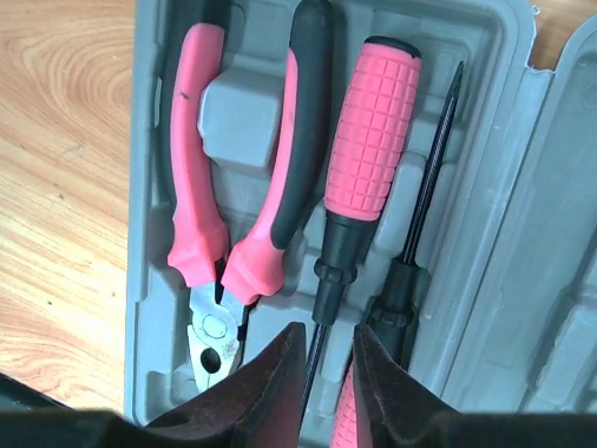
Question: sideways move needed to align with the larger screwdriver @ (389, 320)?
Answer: Roughly 2.2 cm to the right.

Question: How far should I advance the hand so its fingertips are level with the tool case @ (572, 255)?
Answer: 2.9 cm from the fingertips.

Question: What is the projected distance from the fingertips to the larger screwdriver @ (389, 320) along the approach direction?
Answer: 1.5 cm more.

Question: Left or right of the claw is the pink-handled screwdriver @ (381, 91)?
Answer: Right.

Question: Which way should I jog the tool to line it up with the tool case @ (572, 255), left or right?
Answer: The tool case @ (572, 255)? right.

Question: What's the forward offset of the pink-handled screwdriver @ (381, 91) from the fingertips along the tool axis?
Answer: Around 5.1 cm forward.

